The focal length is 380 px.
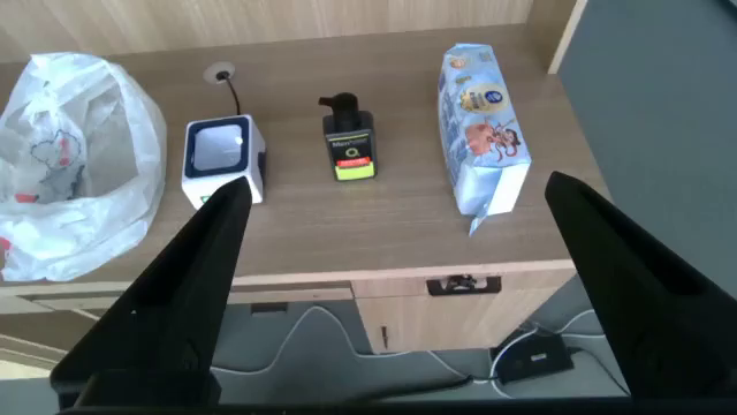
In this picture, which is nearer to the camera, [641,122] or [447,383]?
[447,383]

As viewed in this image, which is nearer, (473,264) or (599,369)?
(473,264)

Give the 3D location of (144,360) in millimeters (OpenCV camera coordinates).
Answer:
(-39, 27, 65)

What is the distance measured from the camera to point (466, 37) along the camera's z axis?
27.71 inches

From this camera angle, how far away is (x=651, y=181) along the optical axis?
4.543ft

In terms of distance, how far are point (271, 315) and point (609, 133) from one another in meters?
1.450

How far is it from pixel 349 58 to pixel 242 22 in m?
0.208

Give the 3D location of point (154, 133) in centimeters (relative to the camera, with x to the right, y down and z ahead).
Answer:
(-28.8, -9.9, 50.4)

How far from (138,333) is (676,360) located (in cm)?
10.0

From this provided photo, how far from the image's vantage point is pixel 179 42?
720 mm

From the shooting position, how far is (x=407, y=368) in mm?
1095

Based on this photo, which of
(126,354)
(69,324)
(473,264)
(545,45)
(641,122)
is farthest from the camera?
(641,122)

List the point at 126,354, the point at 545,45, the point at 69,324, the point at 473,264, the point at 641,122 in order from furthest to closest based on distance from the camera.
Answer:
the point at 641,122 > the point at 69,324 > the point at 545,45 > the point at 473,264 > the point at 126,354

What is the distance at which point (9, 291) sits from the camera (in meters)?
0.504

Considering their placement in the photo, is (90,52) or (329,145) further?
(90,52)

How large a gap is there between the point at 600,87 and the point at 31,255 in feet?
6.145

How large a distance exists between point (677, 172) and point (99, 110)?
5.843 ft

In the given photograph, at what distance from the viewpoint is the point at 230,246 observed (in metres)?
0.103

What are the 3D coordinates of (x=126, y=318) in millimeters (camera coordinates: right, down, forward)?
(-46, 22, 71)

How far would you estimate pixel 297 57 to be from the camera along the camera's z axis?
703 mm

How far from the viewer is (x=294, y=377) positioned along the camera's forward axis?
1.096 m

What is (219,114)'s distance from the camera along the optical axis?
2.088ft

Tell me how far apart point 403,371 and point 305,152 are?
2.583ft
